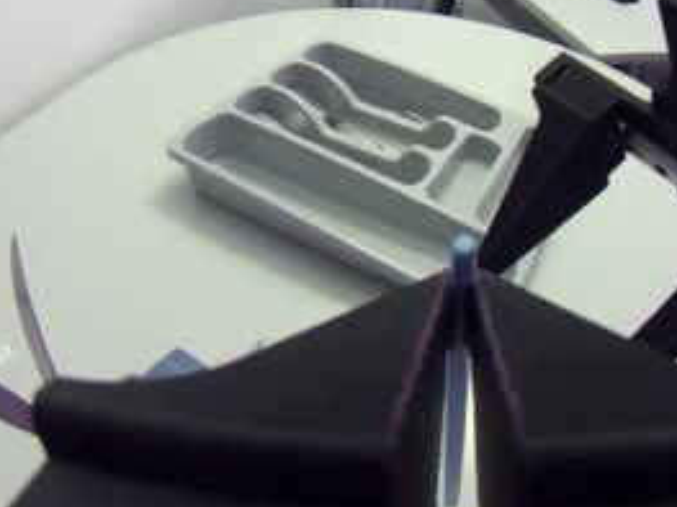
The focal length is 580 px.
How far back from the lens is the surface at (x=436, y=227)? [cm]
Roughly 53.4 cm.
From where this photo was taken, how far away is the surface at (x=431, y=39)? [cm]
The camera is 84.1 cm from the surface at (x=431, y=39).
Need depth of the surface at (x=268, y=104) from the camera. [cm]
I'd estimate 64.2 cm.
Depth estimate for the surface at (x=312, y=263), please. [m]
Close to 0.536 m.
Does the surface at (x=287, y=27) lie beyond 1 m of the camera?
No.
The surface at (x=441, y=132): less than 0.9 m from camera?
Yes.
